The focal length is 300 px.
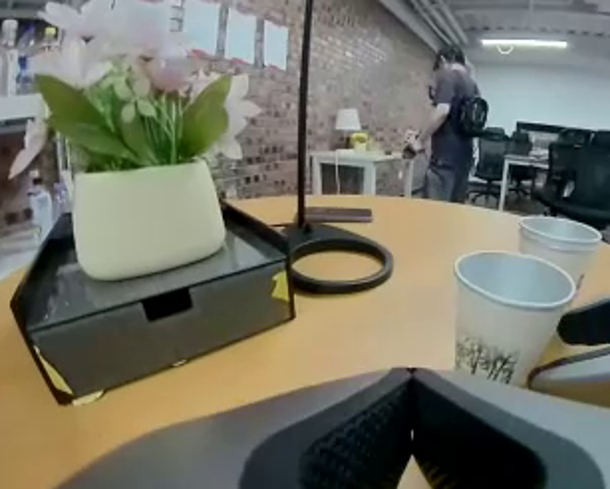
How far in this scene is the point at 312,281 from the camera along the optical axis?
320 millimetres

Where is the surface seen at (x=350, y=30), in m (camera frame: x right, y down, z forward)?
(0.294, -1.886, 2.287)

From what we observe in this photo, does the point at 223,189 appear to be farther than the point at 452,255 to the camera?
Yes

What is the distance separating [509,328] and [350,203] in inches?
23.96

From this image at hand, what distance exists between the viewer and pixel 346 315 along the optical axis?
279 millimetres

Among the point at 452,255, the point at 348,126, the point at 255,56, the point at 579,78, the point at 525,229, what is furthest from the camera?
the point at 579,78

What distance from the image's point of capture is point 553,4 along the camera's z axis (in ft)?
6.398

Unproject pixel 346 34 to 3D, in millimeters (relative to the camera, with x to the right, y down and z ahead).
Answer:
(259, -1820, 2269)

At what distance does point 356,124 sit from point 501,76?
130.69 inches

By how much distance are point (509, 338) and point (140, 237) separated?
247 mm

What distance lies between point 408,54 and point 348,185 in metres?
2.055

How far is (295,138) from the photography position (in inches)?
84.70

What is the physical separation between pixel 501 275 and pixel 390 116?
348.1 centimetres

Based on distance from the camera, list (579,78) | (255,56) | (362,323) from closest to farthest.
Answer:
1. (362,323)
2. (255,56)
3. (579,78)

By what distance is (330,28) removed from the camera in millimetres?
2106

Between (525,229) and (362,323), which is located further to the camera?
(362,323)

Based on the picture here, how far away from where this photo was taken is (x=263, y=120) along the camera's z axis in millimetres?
1897

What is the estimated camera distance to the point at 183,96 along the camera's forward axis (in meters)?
0.244

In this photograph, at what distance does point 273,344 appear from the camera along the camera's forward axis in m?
0.247

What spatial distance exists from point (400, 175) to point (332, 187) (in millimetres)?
1497

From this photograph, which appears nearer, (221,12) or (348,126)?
(221,12)

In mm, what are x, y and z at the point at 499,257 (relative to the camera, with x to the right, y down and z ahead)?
(128, 11, 171)

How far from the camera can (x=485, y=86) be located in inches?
148.88
